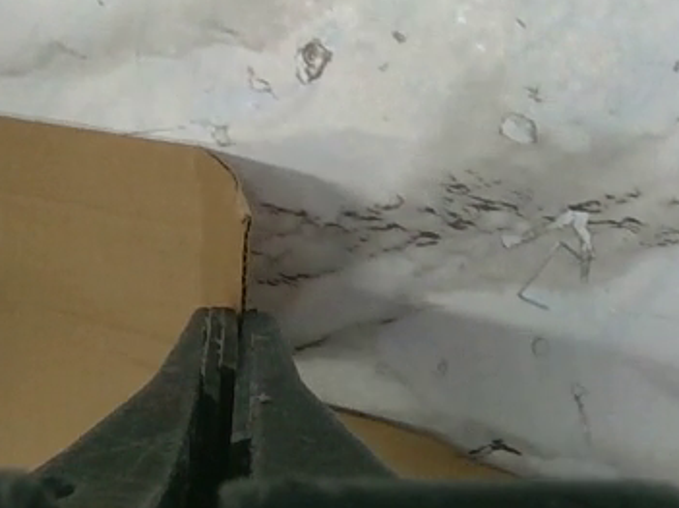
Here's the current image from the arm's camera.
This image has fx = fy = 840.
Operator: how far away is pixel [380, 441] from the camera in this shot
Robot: 17.1 centimeters
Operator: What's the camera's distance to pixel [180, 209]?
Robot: 17.8 centimeters
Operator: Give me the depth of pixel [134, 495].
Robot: 7.0 centimeters
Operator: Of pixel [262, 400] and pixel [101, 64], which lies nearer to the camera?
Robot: Pixel [262, 400]
